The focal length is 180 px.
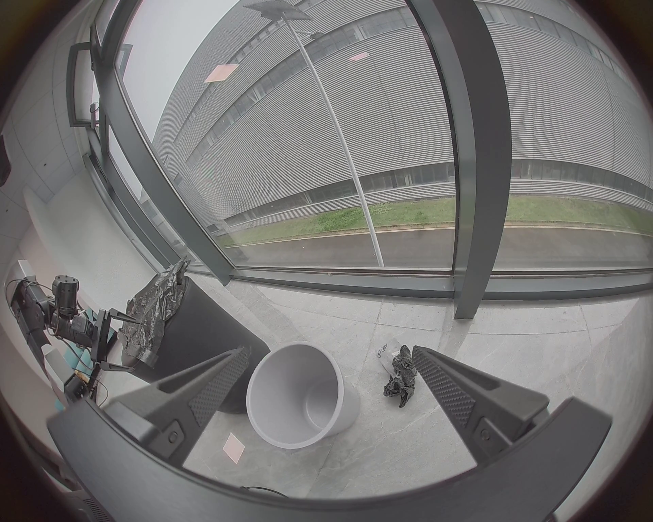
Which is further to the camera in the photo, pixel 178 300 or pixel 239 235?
pixel 239 235

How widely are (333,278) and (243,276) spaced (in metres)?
0.688

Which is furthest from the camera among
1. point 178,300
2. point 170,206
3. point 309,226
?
point 170,206

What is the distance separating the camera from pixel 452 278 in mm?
528

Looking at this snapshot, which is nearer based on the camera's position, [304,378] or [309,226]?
[304,378]

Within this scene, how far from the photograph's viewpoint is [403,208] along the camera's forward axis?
473mm

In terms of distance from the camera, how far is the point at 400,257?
1.985ft

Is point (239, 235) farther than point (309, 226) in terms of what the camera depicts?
Yes

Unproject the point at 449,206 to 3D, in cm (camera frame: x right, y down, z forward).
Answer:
(33.1, -15.0, 40.6)

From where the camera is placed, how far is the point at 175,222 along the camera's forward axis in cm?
92.9

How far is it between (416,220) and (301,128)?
422 millimetres

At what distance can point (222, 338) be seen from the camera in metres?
0.405

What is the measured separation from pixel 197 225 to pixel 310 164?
1.006 meters

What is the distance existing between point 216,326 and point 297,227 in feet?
1.527

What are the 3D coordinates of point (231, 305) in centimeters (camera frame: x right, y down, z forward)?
(-60.3, 27.0, 102.6)

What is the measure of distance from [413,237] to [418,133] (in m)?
0.307

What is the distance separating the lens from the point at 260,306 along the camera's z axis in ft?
2.972

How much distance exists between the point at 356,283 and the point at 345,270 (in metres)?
0.090

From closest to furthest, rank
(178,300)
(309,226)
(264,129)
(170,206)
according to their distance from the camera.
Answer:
(178,300) → (264,129) → (309,226) → (170,206)

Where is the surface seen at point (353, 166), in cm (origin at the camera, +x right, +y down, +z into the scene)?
(7.4, -26.2, 44.6)

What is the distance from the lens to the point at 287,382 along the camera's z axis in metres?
0.425

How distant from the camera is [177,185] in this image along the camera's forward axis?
2.816ft

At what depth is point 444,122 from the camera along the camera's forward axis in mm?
278
